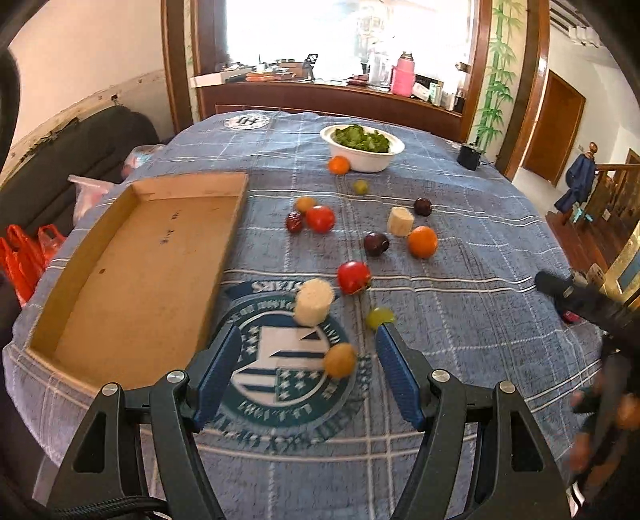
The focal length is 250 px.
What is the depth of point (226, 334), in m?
0.100
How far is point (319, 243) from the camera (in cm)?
28.0
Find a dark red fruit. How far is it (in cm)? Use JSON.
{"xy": [376, 243], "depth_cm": 25.8}
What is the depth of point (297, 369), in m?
0.182
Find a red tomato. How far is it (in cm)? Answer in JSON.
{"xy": [354, 275], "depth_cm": 21.8}
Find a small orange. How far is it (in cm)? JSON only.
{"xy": [423, 241], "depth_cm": 25.3}
